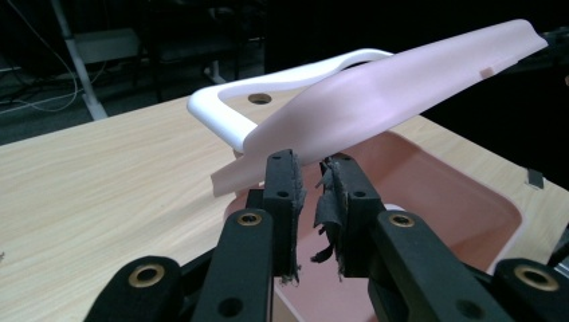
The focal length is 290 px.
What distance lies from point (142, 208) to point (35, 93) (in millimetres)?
1863

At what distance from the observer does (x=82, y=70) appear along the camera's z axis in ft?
4.745

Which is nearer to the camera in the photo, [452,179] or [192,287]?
[192,287]

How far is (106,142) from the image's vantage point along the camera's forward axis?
45.7cm

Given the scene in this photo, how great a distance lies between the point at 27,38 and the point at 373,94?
83.89 inches

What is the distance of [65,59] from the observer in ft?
5.644

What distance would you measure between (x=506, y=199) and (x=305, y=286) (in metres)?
0.208

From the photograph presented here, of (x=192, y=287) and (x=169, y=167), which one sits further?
(x=169, y=167)

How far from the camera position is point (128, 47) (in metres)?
1.521

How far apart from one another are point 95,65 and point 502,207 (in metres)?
2.003

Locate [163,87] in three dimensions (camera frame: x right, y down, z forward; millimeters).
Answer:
(-759, -458, 1815)

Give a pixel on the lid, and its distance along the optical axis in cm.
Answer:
(375, 101), 9.8 cm

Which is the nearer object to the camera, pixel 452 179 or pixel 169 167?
pixel 452 179

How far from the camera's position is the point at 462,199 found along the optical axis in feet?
0.932

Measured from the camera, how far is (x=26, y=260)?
0.304m

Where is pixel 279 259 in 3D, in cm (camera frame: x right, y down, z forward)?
(-0.1, 2.7, 7.9)

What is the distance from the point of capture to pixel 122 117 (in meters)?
0.516

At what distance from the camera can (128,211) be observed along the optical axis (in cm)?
36.2
